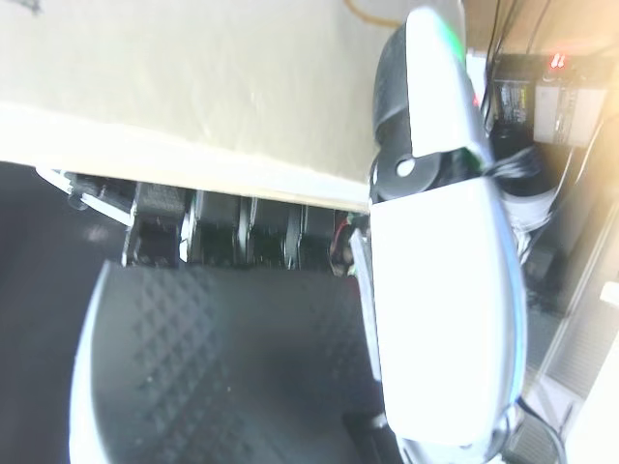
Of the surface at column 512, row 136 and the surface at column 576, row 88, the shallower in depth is the surface at column 576, row 88.
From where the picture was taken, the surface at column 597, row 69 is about 45 centimetres away.
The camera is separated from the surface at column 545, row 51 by 48 centimetres.
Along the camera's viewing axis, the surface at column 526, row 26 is 50 centimetres out.
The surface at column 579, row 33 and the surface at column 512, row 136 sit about 24 centimetres from each other.
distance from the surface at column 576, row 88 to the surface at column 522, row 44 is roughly 11 centimetres
